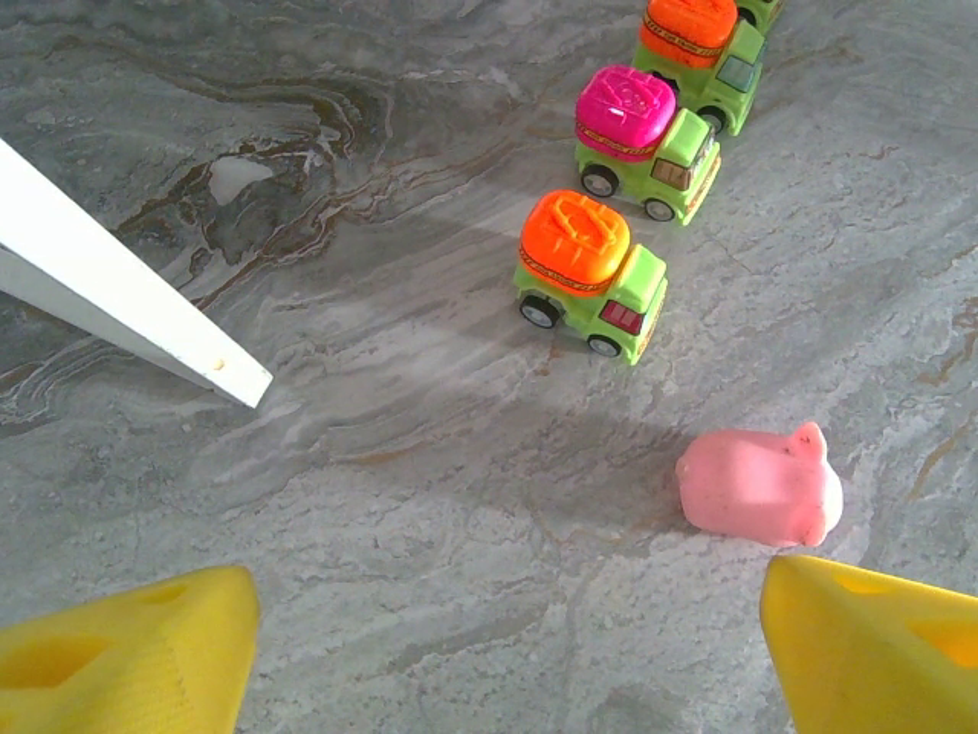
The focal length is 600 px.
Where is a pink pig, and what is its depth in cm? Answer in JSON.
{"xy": [760, 487], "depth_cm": 15.7}
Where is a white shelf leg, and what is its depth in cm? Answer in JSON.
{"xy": [123, 291], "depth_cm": 11.1}
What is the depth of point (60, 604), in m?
0.167
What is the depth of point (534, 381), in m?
0.191
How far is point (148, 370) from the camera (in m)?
0.186
